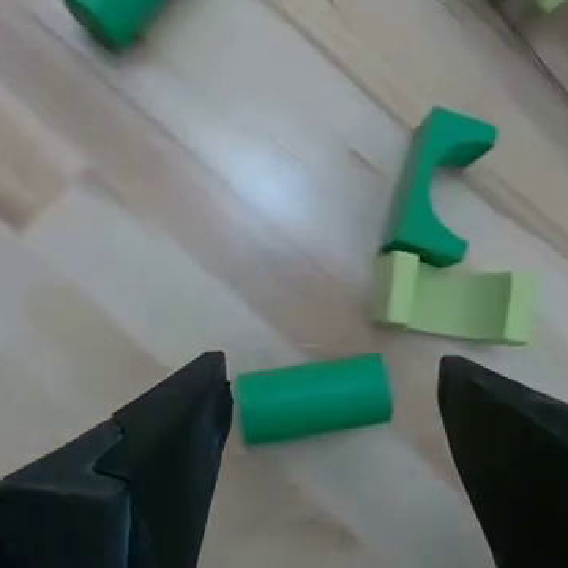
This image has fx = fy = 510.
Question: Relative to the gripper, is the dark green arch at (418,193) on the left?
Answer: Nope.

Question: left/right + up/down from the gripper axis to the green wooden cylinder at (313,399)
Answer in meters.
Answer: Left by 0.003 m, down by 0.056 m.

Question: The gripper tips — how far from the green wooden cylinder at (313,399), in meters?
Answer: 0.095 m.

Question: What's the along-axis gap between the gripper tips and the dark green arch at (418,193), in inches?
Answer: 4.5 in.

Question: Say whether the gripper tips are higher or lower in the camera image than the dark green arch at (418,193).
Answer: Lower.

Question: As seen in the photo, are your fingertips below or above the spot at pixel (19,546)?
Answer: Above.

